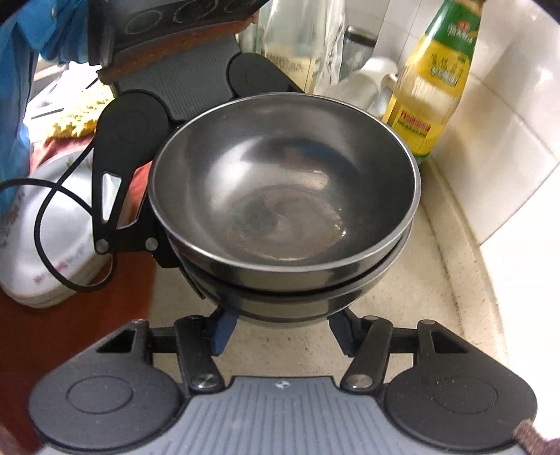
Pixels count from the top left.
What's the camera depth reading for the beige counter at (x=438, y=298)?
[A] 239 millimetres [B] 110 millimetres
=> A
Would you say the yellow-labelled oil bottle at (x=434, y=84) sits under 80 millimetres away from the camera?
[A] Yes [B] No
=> B
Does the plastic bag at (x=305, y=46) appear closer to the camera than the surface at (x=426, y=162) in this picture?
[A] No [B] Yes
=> B
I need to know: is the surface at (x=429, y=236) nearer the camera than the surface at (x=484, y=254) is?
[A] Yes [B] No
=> B
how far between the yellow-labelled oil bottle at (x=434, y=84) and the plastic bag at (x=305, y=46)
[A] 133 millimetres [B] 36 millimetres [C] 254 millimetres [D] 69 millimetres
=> A
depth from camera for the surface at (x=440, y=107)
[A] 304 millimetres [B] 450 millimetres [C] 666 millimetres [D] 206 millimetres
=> D
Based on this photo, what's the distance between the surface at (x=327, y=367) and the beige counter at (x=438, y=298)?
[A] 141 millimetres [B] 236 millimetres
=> A
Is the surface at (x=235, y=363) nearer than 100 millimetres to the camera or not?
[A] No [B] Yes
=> A
